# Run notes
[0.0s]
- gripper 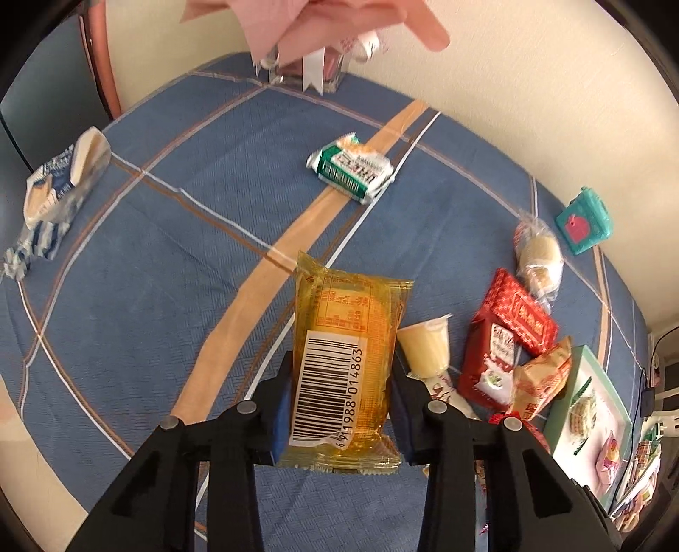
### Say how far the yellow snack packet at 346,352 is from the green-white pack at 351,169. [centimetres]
17.2

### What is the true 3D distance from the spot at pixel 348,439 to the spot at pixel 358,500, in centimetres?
10.8

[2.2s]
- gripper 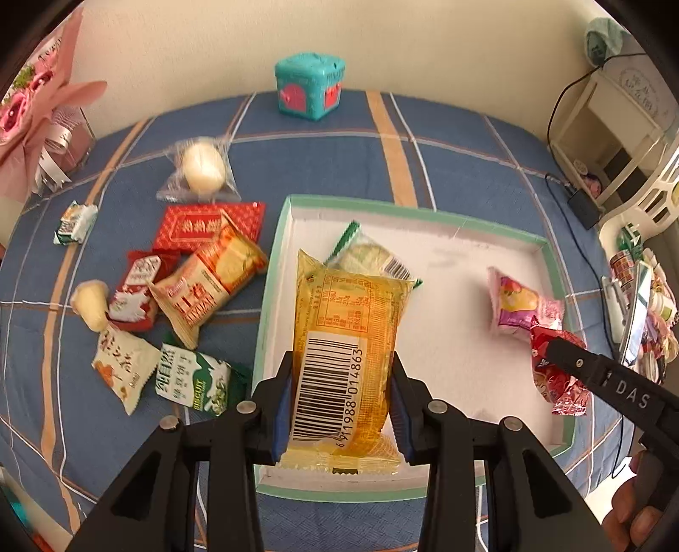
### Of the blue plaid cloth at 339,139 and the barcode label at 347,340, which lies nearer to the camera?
barcode label

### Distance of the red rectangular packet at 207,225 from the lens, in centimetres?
21.8

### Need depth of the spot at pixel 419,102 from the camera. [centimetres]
35.7

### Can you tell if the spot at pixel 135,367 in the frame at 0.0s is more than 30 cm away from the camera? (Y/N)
N

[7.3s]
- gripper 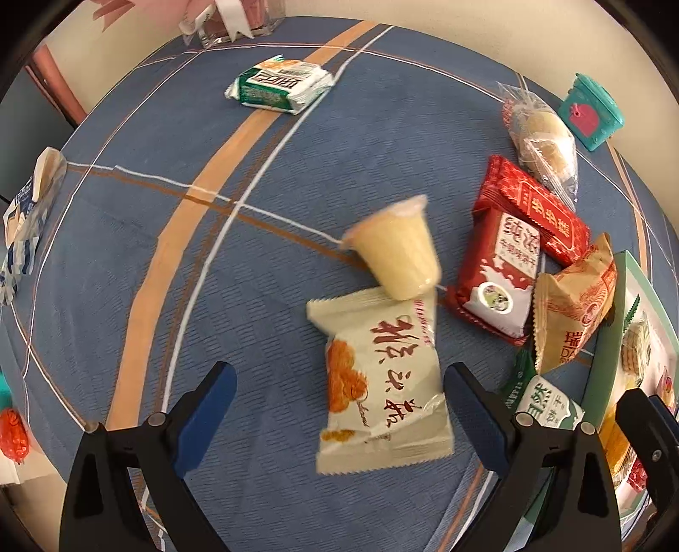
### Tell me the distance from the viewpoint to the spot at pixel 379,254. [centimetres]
10.3

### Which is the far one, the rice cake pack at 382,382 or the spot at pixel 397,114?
spot at pixel 397,114

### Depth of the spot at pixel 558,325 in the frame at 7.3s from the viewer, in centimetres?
10.2

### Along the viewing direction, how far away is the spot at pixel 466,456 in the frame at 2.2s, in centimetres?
5.3

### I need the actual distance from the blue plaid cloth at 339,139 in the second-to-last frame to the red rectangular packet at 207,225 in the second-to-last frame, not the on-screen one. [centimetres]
18.8

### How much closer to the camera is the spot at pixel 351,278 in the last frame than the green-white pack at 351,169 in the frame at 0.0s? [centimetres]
7.6

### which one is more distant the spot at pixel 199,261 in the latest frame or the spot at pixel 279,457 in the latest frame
spot at pixel 199,261 in the latest frame

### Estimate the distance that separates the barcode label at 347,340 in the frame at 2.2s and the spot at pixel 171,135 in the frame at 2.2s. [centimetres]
40.9

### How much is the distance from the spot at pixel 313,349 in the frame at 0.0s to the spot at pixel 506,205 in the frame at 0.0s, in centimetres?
31.3

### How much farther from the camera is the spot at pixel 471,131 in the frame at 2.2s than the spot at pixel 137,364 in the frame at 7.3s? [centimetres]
21.5

